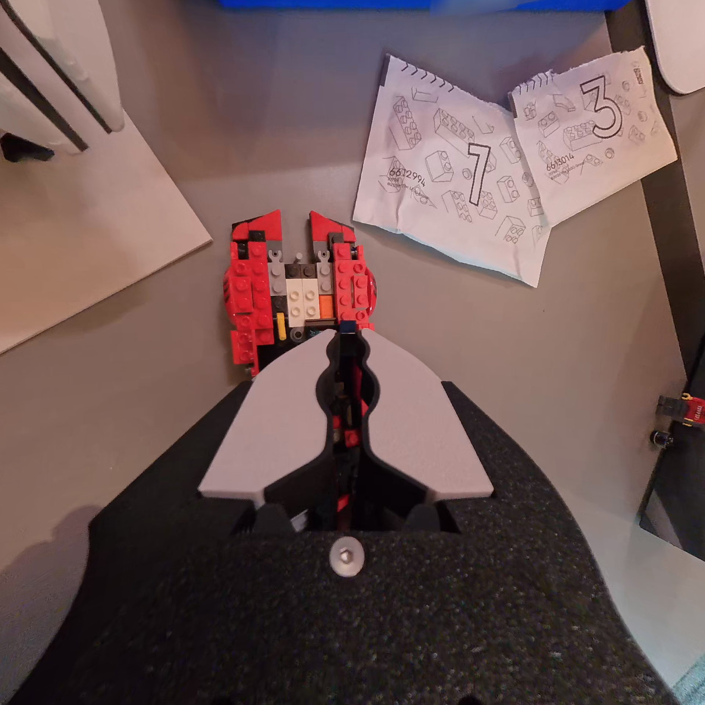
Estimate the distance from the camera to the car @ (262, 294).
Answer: 5.5 inches
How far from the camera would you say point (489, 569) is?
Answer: 1.9 inches
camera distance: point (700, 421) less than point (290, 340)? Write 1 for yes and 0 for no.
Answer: 0
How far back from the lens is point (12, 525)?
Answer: 5.4 inches
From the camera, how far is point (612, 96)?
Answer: 7.9 inches
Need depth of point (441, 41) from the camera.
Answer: 6.9 inches
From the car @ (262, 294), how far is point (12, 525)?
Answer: 6.2 inches
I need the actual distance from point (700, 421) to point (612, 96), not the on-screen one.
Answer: 9.5 inches
